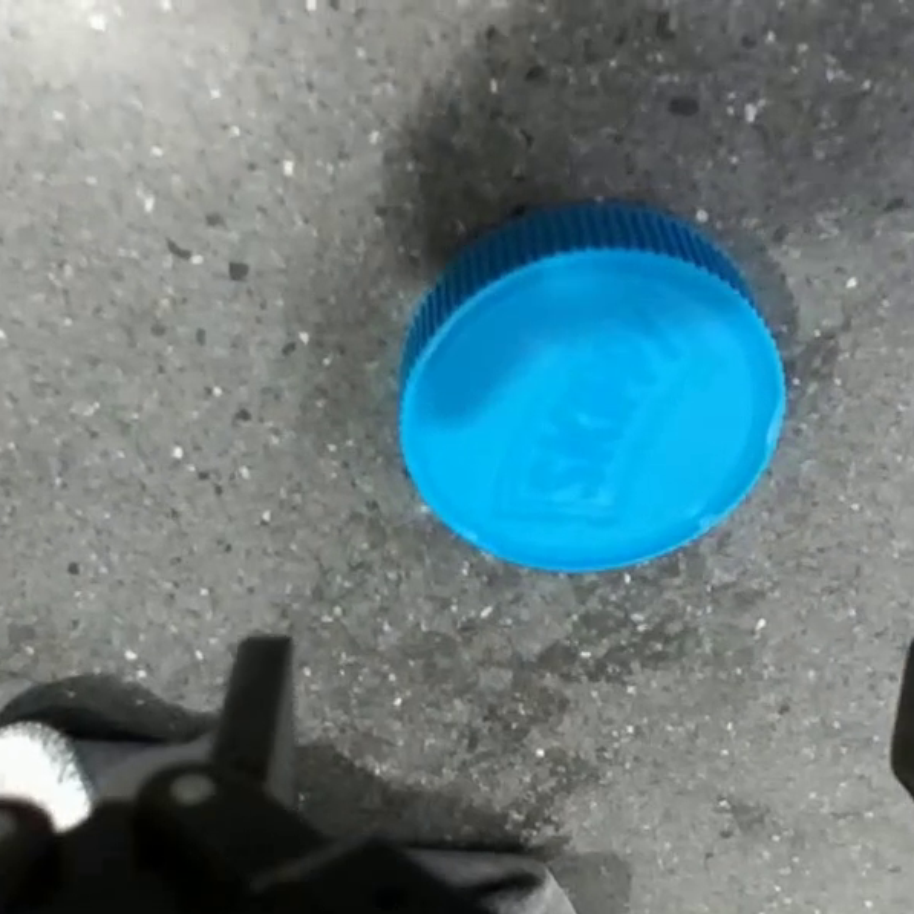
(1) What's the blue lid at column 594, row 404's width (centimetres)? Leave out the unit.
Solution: 7.1
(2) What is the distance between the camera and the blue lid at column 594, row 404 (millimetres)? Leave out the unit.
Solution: 209
